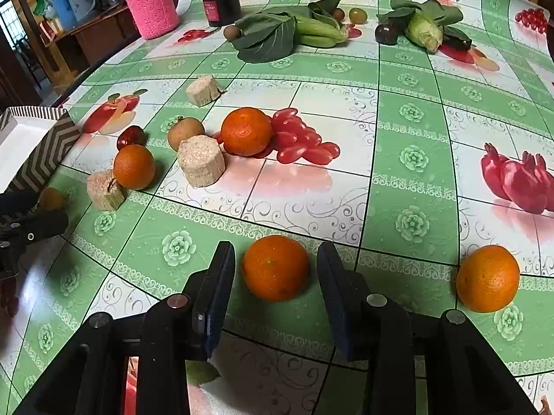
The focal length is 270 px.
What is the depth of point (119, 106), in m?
0.27
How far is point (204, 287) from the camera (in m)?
0.09
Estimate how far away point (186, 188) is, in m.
0.17
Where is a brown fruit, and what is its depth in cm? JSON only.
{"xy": [187, 127], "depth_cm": 17.5}
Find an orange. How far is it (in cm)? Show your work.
Position in the image: (275, 263)
Edge pixels: (242, 268), (309, 268)
Apparent size = 309 - 242 = 67 px
True size ≈ 2.9 cm
Depth = focal length × true size / apparent size = 270 × 2.9 / 67 = 11.7 cm
